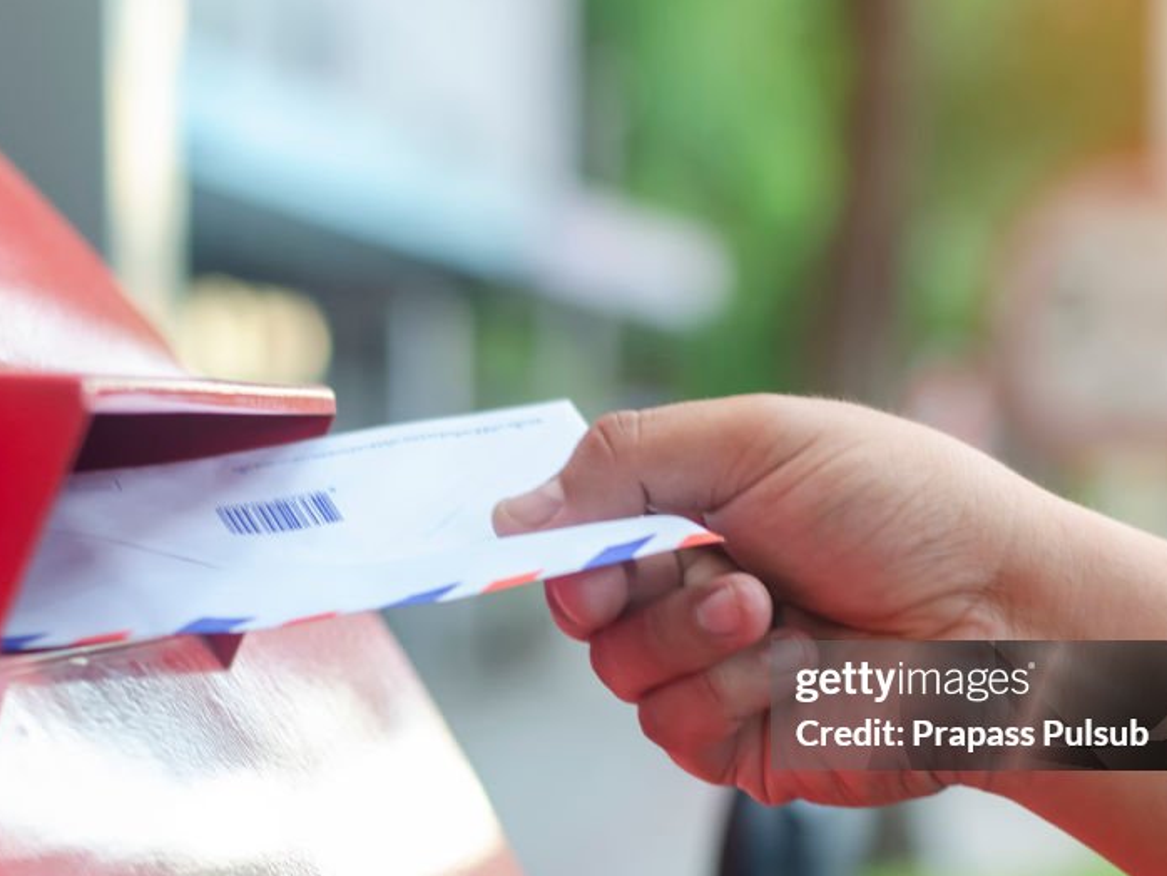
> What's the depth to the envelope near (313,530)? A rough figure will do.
60 cm.
